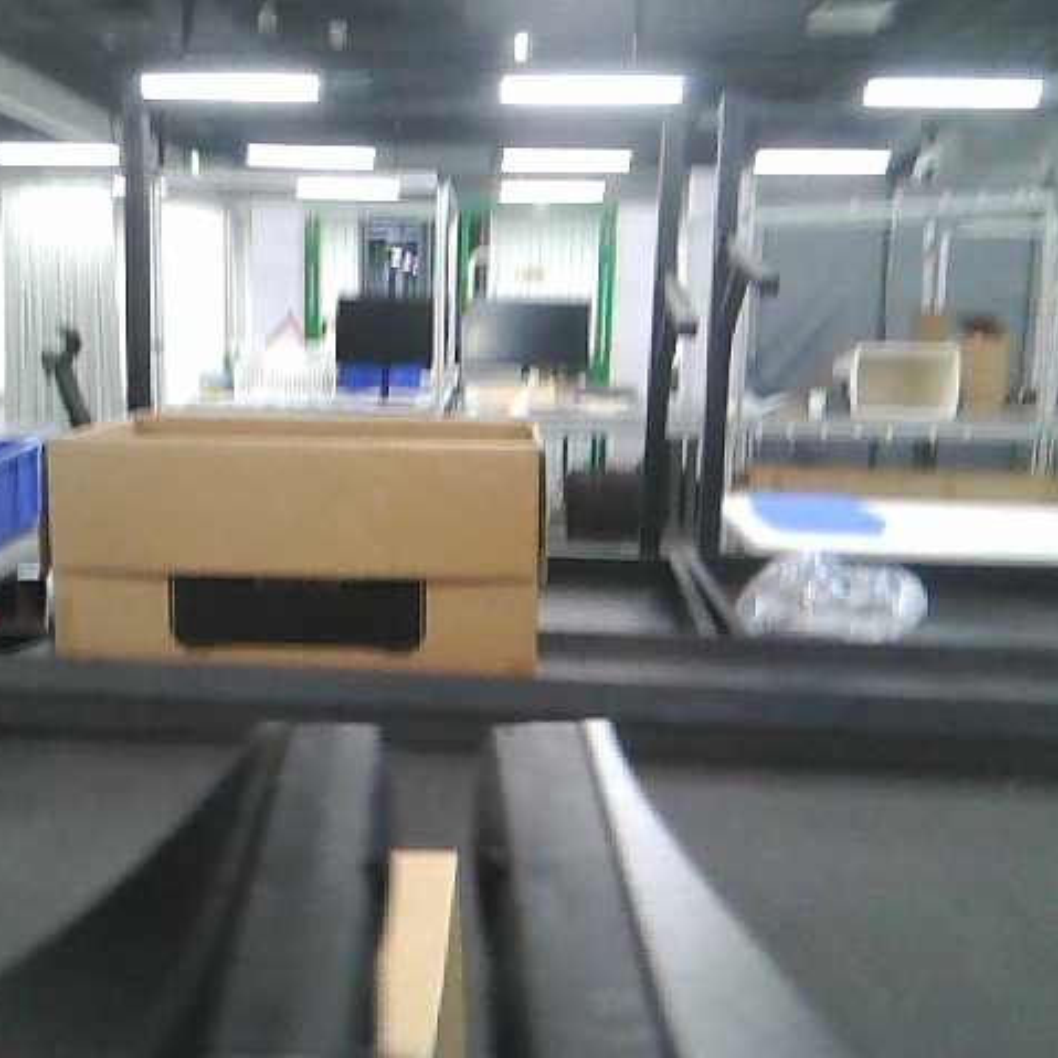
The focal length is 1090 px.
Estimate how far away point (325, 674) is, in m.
1.004
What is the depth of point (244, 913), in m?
0.070
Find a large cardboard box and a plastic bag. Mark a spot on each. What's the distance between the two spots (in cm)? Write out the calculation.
Large cardboard box: at (246, 540), depth ≈ 101.5 cm
Plastic bag: at (813, 595), depth ≈ 172.1 cm
Difference in the image plane ≈ 79.4 cm
Depth difference = 172.1 − 101.5 = 70.6 cm
Total distance = √(difference in the image plane² + depth difference²) = √(79.4² + 70.6²) = 106.2 cm
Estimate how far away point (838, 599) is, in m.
1.702
